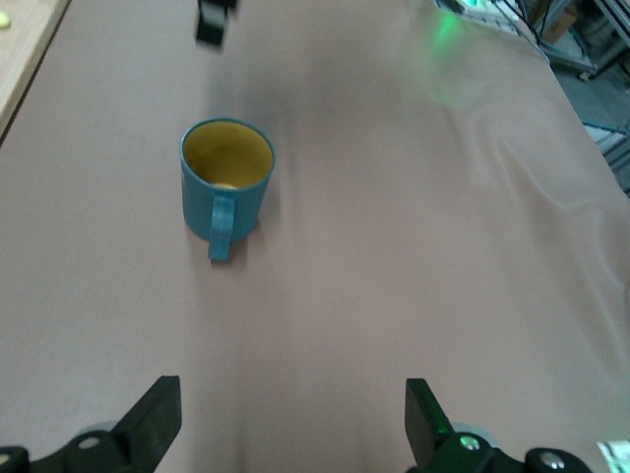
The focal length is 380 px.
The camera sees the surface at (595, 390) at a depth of 43cm.
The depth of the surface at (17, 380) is 28cm.
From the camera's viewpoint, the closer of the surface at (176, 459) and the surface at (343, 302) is the surface at (176, 459).
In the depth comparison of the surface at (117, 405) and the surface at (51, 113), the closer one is the surface at (117, 405).
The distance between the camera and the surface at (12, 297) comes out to 31cm.
